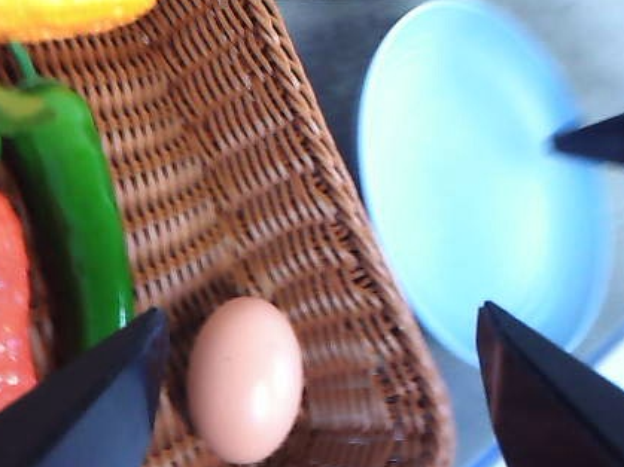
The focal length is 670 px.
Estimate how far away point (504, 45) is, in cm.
47.9
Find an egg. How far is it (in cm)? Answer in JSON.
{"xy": [244, 372], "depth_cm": 24.9}
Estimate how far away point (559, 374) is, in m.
0.097
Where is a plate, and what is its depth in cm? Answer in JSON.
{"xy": [483, 213], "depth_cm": 44.3}
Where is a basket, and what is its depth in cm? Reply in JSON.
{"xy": [239, 201], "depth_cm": 30.7}
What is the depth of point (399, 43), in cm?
41.7
